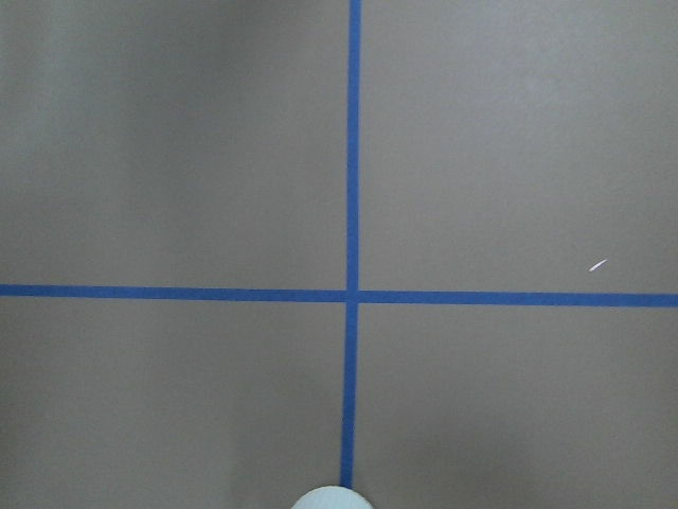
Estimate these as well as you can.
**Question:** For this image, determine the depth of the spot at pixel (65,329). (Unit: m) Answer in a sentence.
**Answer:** It's about 0.414 m away.

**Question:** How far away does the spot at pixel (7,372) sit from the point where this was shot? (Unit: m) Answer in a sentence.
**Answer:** It's 0.415 m away.

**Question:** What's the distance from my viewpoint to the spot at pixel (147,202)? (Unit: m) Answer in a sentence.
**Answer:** The camera is 0.419 m from the spot at pixel (147,202).

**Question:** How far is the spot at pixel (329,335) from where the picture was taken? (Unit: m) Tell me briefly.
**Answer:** Depth: 0.390 m.

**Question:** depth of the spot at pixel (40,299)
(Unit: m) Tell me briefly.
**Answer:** Roughly 0.419 m.

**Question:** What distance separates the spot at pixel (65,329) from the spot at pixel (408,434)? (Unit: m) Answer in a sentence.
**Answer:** It comes to 0.297 m.

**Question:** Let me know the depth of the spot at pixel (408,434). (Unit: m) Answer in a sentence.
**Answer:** The depth is 0.375 m.

